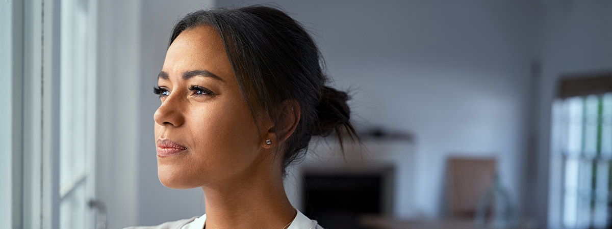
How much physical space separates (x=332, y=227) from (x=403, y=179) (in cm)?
94

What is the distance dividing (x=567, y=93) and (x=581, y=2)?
94 cm

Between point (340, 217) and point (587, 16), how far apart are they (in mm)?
3256

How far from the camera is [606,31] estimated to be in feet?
15.5

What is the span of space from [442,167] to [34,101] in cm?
522

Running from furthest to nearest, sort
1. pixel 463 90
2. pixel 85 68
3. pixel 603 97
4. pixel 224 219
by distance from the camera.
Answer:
pixel 463 90 > pixel 603 97 > pixel 85 68 > pixel 224 219

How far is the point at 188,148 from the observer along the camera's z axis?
0.86 meters

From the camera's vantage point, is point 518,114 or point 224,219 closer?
point 224,219

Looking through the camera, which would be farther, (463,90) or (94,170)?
(463,90)

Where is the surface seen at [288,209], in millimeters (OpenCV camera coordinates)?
(-35, 197, 1035)

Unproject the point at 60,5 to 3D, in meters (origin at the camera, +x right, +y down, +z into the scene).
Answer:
(-0.55, -0.24, 1.12)

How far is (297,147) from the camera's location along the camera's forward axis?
1.07 metres

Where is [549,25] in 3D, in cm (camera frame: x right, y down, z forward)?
(277, -102, 571)

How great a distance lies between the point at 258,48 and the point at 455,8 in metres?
5.19

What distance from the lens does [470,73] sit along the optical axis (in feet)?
18.9

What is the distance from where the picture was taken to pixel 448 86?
5.72 metres

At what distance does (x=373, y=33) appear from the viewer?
551 centimetres

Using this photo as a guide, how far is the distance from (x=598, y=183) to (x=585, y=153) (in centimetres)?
35

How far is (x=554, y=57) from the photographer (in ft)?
18.3

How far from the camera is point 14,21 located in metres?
0.86

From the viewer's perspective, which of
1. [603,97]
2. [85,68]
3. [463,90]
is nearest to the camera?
[85,68]

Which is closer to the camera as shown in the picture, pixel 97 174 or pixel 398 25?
pixel 97 174

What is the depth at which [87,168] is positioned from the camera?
1767mm
